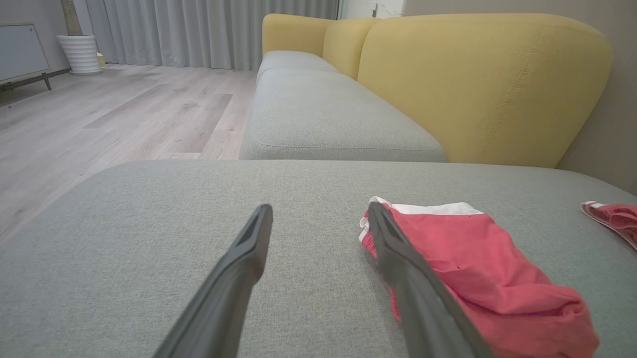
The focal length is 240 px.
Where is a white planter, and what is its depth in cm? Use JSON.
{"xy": [78, 45], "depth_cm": 229.3}
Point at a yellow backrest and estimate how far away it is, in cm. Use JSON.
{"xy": [494, 77], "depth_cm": 57.9}
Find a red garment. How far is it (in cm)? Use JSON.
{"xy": [529, 316], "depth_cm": 15.7}
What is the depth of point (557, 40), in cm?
49.5
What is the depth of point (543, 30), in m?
0.503
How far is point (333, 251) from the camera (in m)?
0.253
